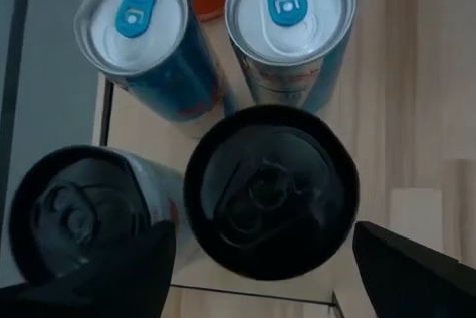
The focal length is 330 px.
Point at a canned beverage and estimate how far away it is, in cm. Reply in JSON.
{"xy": [141, 38], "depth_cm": 13.6}
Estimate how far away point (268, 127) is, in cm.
11.5
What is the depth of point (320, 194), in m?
0.107
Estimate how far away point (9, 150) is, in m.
1.233
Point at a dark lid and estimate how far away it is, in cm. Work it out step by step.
Pixel: (77, 210)
Endpoints: (10, 237), (133, 176)
Apparent size = sqrt((133 - 10)^2 + (237 - 176)^2) = 137 px
Actual size: about 4.8 cm
Depth = focal length * actual size / apparent size = 330 * 4.8 / 137 = 11.6 cm
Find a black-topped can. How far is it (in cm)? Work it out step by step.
Pixel: (272, 174)
Endpoints: (198, 241), (341, 145)
Apparent size = sqrt((341 - 198)^2 + (241 - 145)^2) = 172 px
Actual size: about 5.8 cm
Depth = focal length * actual size / apparent size = 330 * 5.8 / 172 = 11.1 cm
